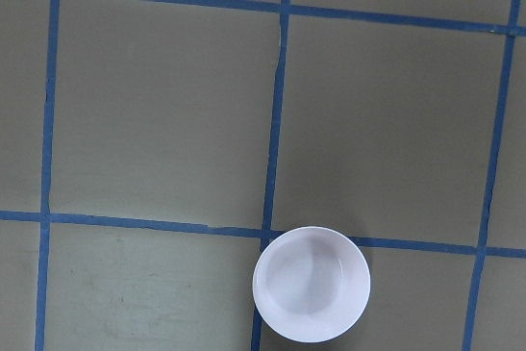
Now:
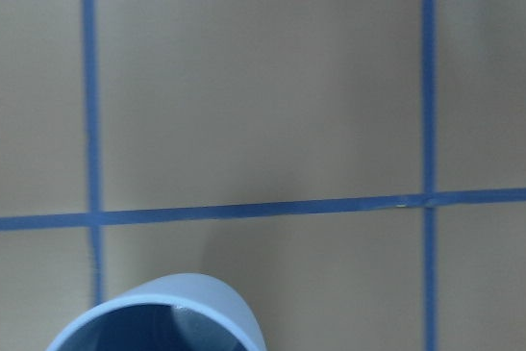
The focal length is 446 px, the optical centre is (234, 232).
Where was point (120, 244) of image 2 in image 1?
[298, 29]
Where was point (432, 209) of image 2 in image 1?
[513, 38]
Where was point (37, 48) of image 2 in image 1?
out of view
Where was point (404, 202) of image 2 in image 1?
[494, 29]
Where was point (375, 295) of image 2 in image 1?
[463, 91]
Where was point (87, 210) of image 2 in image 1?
[279, 2]
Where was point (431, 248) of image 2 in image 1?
[506, 64]
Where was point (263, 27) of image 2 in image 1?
out of view
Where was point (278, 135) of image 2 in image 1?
out of view
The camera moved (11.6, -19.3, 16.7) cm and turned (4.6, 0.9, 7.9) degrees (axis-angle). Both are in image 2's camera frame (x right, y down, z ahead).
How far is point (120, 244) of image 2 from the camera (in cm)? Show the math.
In image 1: (298, 29)
Lens distortion: small
With the camera's turn undone = (298, 29) rotated by (-4.6, -0.9, -7.9) degrees = (264, 65)
Disparity in y = 65 - 244 = -179 px
Pixels from centre = 65 - 232 = -167 px
Depth = (focal length * move down - pixels from centre * move ahead) / disparity = (446 * (-19.3) - (-167) * 16.7) / (-179) = (-8607.8 - (-2788.9)) / (-179) = -5818.9 / (-179) = 32.5 cm
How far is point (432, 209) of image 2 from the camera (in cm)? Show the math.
In image 1: (513, 38)
Lens distortion: small
With the camera's turn undone = (513, 38) rotated by (-4.6, -0.9, -7.9) degrees = (469, 47)
Disparity in y = 47 - 209 = -162 px
Pixels from centre = 47 - 232 = -185 px
Depth = (focal length * move down - pixels from centre * move ahead) / disparity = (446 * (-19.3) - (-185) * 16.7) / (-162) = (-8607.8 - (-3089.5)) / (-162) = -5518.3 / (-162) = 34.1 cm
